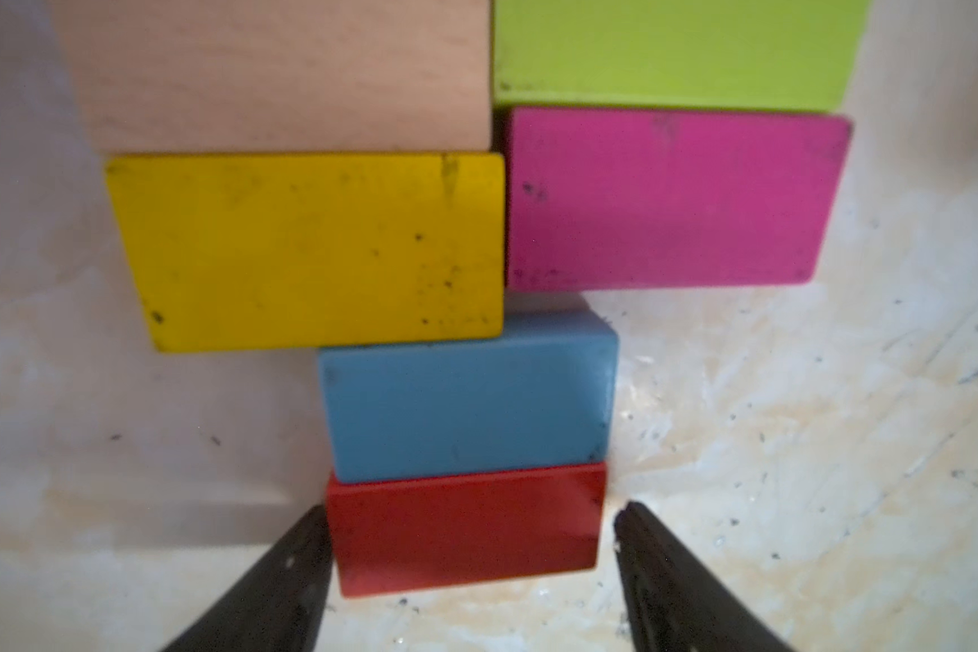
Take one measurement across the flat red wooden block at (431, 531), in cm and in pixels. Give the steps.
True size ≈ 6.0 cm
Opposite edges: (331, 537), (600, 523)
Size in the image = √((600 − 331)² + (537 − 523)²) = 269 px
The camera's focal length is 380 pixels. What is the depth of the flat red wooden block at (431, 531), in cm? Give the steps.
Distance = focal length × true size / size in the image = 380 × 6.0 / 269 = 8.5 cm
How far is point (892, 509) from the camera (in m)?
0.12
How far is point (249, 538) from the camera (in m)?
0.10
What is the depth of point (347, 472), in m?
0.08
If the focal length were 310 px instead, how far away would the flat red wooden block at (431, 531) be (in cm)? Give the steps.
Distance = focal length × true size / size in the image = 310 × 6.0 / 269 = 6.9 cm
